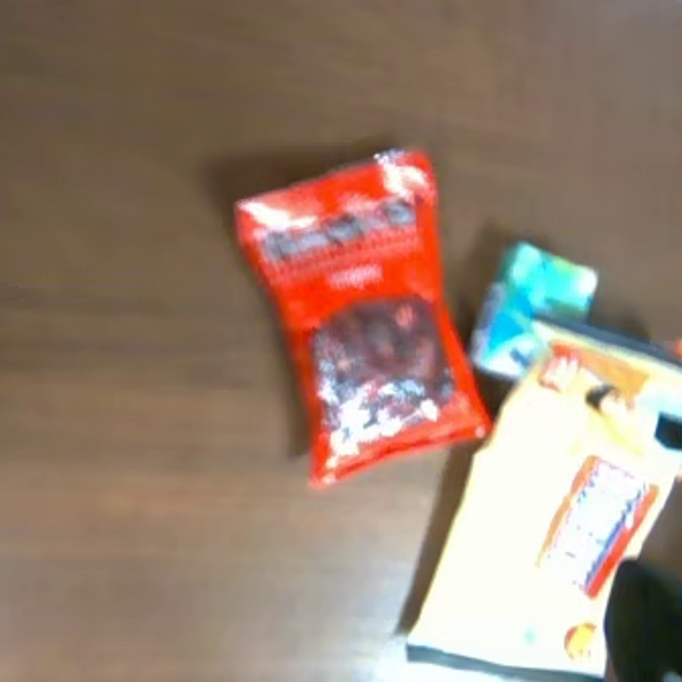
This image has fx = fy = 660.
### Suppose the picture is spun 180°: on which side of the green packet seen at (544, 285) does the crinkled red packet seen at (337, 234) land, right or left?
Right.

### If the photo is rotated 90 degrees clockwise, which ends up farther left: the yellow packet seen at (618, 417) or the crinkled red packet seen at (337, 234)?
The yellow packet.

### Would moving the green packet seen at (544, 285) rightward in the camera view bring it horizontally closer to the crinkled red packet seen at (337, 234)?
No.

### Were the photo reflected across its horizontal midline, where would the yellow packet seen at (618, 417) end up, right or left?
Right.

